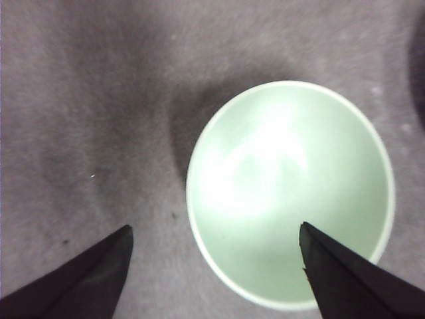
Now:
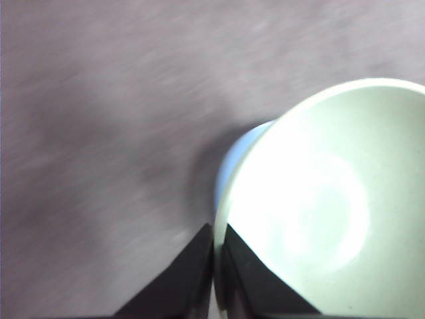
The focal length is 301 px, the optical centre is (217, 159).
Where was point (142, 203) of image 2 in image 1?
[342, 47]
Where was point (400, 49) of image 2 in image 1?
out of view
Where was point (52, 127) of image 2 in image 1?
out of view
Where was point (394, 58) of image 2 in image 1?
out of view
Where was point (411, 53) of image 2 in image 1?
out of view
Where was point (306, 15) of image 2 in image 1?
out of view
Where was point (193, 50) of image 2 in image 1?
out of view
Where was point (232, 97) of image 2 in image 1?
out of view
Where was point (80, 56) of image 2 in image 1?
out of view
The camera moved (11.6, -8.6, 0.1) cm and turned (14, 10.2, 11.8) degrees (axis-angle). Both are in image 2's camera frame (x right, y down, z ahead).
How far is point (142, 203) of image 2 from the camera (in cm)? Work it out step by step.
Same point in image 1: (342, 47)
Lens distortion: small
Without the rotation = (342, 47) rotated by (-14, -10.2, -11.8) degrees = (262, 113)
Disparity in x = 262 - 142 = 120 px
Pixels from centre = 262 - 217 = 45 px
Depth = (focal length · move right - pixels from centre · move ahead) / disparity = (301 · 11.6 - 45 · 0.1) / 120 = (3491.6 - 4.5) / 120 = 3487.1 / 120 = 29.1 cm
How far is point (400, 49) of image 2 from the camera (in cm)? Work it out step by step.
Same point in image 1: out of view, so can't triangulate
Depth ≈ 53.7 cm
